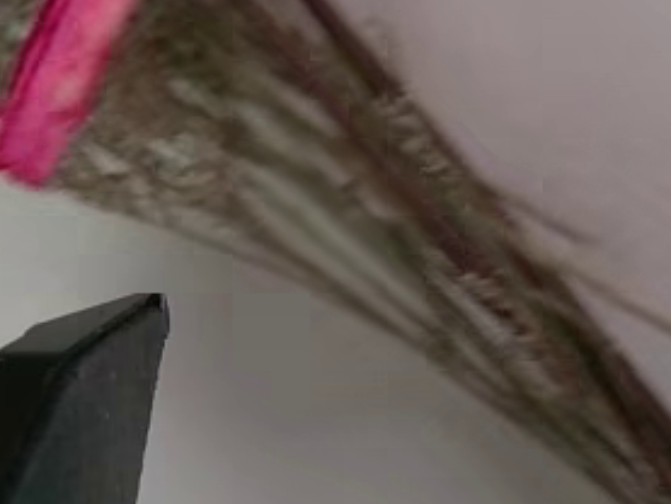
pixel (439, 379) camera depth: 13.0 centimeters
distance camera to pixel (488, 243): 13.2 centimeters
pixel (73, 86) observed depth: 9.0 centimeters
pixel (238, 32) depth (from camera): 11.8 centimeters
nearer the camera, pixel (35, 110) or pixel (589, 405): pixel (35, 110)
